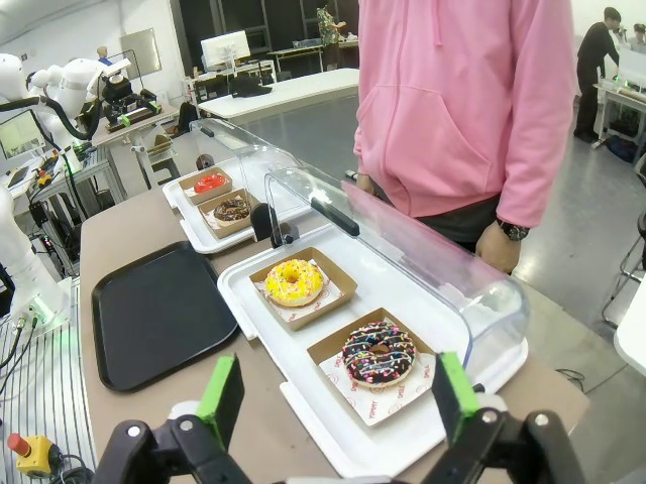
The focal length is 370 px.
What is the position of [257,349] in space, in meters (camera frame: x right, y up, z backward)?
(-0.089, -0.144, -0.534)

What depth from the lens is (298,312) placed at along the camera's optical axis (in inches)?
21.81

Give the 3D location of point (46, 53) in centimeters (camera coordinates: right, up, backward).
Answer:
(-406.5, 300.2, -383.5)

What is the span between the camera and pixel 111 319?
2.146ft

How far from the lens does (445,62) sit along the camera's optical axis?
473mm

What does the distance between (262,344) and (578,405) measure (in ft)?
1.455

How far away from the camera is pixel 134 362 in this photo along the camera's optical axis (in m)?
0.551

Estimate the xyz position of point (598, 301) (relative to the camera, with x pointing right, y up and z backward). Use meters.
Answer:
(1.367, -0.236, -1.418)

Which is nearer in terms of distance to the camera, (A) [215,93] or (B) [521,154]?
(B) [521,154]

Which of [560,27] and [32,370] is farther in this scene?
[32,370]

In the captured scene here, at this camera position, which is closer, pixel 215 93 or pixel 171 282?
pixel 171 282

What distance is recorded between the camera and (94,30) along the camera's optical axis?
4053mm

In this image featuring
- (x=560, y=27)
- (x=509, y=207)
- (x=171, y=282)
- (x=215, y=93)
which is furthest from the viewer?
(x=215, y=93)

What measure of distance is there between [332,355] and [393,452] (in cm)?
15.9

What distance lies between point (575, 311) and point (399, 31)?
154.8 centimetres

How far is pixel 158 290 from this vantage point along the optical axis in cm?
70.4

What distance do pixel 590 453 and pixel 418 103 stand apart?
1220mm

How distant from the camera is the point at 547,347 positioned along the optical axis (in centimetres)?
124.5

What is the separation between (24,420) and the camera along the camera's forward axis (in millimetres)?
510

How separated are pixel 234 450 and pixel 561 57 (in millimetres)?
674

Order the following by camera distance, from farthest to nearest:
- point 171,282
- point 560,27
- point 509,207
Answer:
point 171,282 > point 509,207 > point 560,27

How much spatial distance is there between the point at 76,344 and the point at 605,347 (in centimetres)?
177.4

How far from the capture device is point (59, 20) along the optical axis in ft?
12.056
